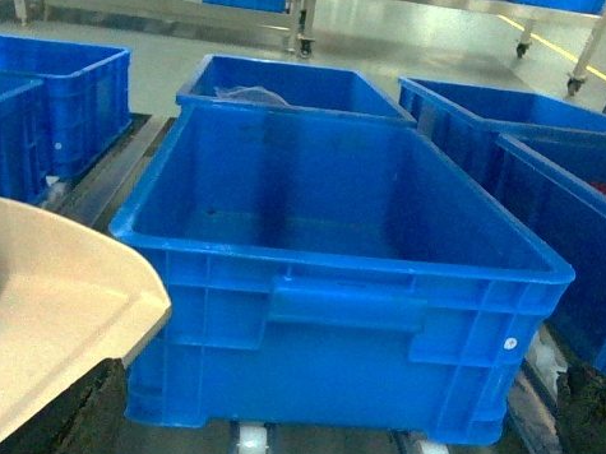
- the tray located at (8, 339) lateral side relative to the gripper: left
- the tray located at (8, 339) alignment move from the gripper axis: left by 0.156 m / down by 0.119 m
